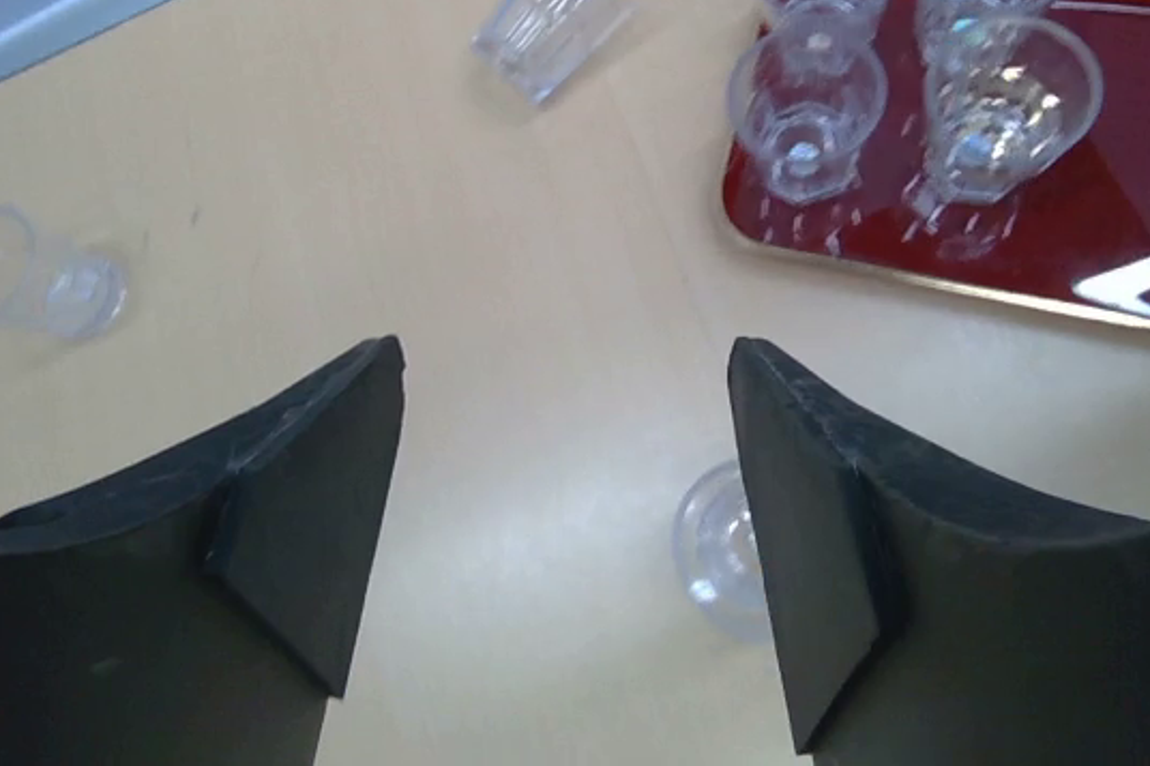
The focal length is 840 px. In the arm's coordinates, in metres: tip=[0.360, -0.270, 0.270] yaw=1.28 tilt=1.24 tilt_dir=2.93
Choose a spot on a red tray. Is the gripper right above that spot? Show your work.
Red tray: pixel (1146, 230)
Going straight down, the gripper lands at: (709, 481)
Offset right in the image ≈ 0.199 m
Offset up in the image ≈ 0.102 m
Image right, in the arm's axes = (cos(yaw), sin(yaw)) = (cos(1.28), sin(1.28)) = (0.287, 0.958)
Image up, in the arm's axes = (-sin(yaw), cos(yaw)) = (-0.958, 0.287)
Move = offset right × image right + offset up × image up = 0.199 × (0.287, 0.958) + 0.102 × (-0.958, 0.287) = (-0.041, 0.220) m
New position = tip + move = (0.360, -0.270) + (-0.041, 0.220) = (0.319, -0.050) m
Distance to move = √((-0.041)² + 0.220²) = 0.224 m
Lined up (within 0.02 m)? 0.224 ≥ 0.02, so no
